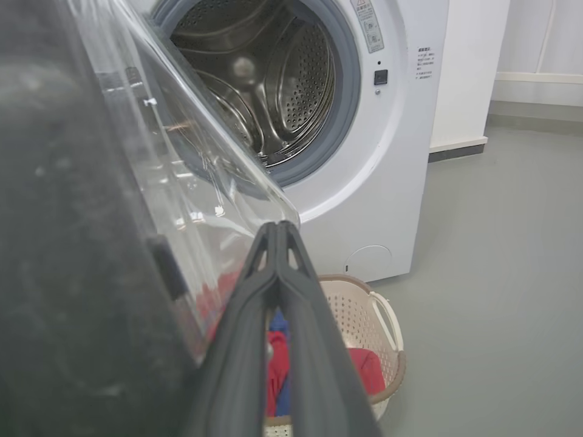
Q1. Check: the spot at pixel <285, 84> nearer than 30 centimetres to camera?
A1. no

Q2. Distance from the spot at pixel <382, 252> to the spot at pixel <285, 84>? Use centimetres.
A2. 52

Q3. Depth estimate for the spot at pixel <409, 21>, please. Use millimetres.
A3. 425

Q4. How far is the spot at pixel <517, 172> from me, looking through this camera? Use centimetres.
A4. 112

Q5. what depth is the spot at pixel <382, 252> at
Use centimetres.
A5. 67

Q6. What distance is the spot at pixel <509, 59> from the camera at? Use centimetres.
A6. 144

